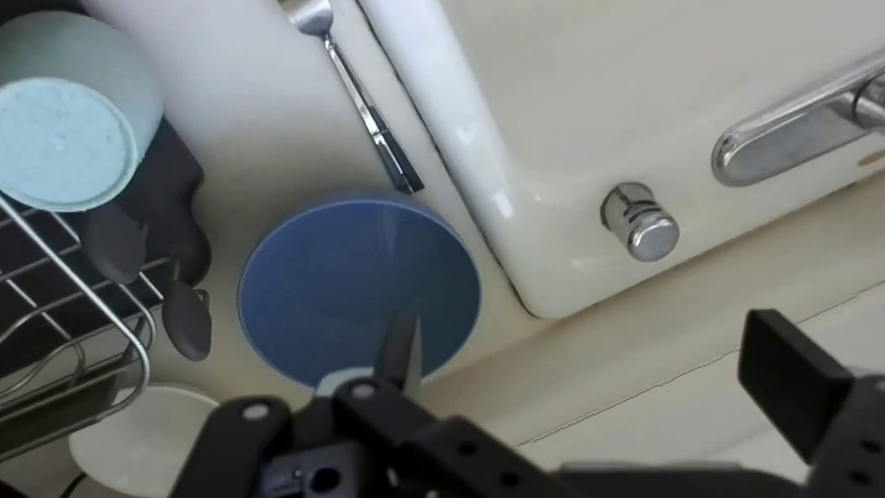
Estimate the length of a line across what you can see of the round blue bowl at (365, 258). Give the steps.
Real span ≈ 16.5 cm
Edges: (238, 298), (477, 272)
Span in the image = √((477 - 238)² + (298 - 272)²) = 240 px
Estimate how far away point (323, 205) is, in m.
0.377
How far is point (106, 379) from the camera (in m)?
0.385
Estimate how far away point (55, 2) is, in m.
0.323
